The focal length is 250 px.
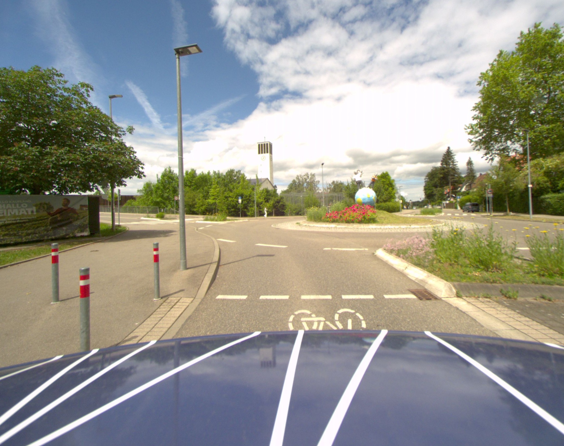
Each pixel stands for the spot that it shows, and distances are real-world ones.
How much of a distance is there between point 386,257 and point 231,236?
978 cm

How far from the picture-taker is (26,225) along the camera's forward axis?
426 inches

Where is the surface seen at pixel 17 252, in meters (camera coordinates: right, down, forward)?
(-9.52, 1.03, 9.89)

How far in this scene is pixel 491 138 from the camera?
3337 cm

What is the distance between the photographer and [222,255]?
889 centimetres

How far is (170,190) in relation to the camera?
154 ft

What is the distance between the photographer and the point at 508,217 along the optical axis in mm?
23616

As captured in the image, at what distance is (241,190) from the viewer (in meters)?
39.9

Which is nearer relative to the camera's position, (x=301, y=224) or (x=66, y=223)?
(x=66, y=223)

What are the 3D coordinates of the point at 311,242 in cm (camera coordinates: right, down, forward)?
(136, 86, 1088)

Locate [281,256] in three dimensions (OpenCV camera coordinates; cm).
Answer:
(1, 110, 830)

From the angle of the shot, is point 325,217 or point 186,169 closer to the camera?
point 325,217

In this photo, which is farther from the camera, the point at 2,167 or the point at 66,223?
the point at 66,223

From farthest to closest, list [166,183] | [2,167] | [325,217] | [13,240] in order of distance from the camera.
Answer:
[166,183]
[325,217]
[13,240]
[2,167]

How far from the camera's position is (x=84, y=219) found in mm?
12679

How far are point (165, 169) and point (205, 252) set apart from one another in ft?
149

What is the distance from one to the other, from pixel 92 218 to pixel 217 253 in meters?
8.39

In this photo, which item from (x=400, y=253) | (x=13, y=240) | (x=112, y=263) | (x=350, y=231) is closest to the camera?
(x=400, y=253)

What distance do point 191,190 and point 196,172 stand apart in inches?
151

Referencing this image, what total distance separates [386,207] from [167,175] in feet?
138

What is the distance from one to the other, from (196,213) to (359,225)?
3323 cm

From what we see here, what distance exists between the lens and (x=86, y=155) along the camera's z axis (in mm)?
12118

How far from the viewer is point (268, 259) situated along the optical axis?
798 centimetres
